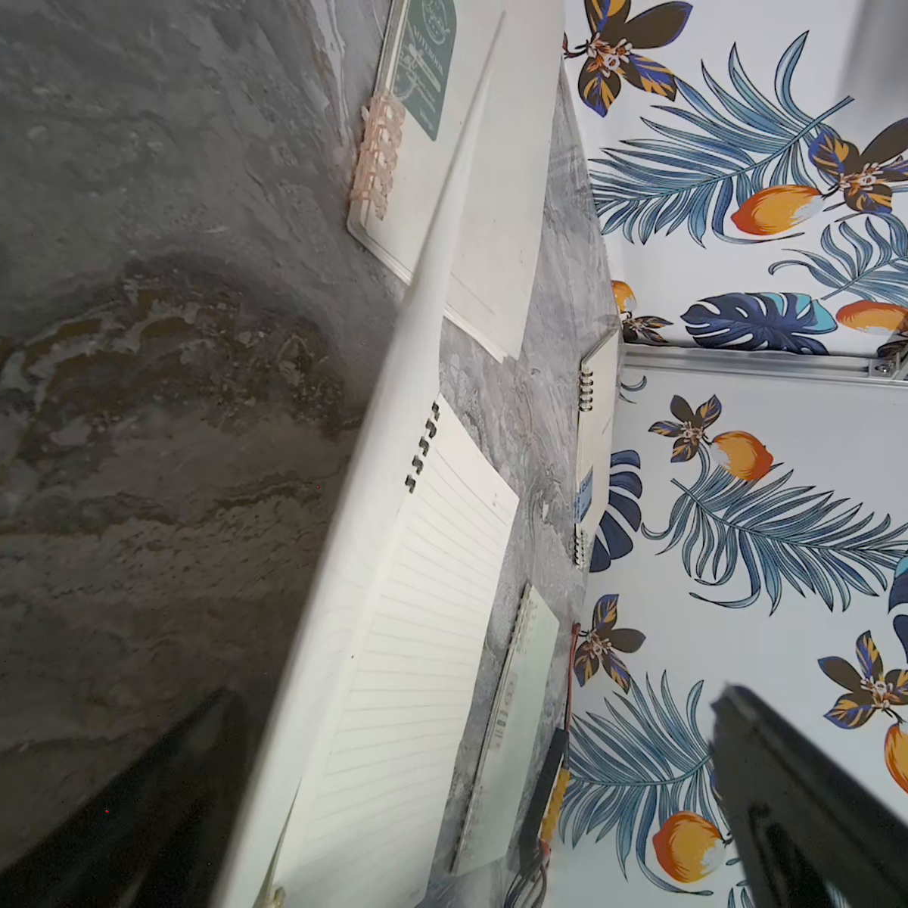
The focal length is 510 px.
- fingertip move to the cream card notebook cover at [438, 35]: Left: 2.3 centimeters / up: 13.7 centimeters / forward: 23.9 centimeters.
